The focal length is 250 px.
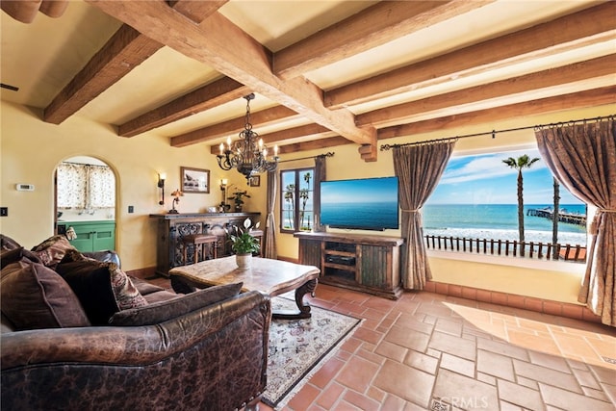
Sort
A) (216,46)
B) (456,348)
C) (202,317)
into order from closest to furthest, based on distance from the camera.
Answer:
(202,317) → (216,46) → (456,348)

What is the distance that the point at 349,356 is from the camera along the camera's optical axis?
6.64 ft

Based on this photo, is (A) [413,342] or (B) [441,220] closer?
(A) [413,342]

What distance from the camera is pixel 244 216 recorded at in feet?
16.8

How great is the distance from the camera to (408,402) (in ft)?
5.13

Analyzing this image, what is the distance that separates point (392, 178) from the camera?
3656 mm

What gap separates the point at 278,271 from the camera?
2523mm

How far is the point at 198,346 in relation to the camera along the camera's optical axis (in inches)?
44.8

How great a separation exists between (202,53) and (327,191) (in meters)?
3.00

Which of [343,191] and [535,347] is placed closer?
[535,347]

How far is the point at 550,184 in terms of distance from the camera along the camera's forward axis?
3021 millimetres

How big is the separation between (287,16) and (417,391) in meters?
2.56

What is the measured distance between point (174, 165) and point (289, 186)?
216 cm

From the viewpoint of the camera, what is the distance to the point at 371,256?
345cm

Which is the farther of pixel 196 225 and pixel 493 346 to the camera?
pixel 196 225

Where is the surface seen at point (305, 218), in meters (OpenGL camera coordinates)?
(-0.05, -0.24, -4.71)

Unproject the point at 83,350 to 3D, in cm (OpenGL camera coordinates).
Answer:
(-74, -48, -83)

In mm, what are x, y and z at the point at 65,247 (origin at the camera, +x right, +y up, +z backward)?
(-2053, -359, -2115)

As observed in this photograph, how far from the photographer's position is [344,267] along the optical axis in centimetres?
365

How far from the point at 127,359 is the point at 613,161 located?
404 cm

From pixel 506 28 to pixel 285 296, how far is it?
3.29 metres

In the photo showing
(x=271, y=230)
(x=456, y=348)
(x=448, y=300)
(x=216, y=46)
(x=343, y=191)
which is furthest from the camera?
(x=271, y=230)

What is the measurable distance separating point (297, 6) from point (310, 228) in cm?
355
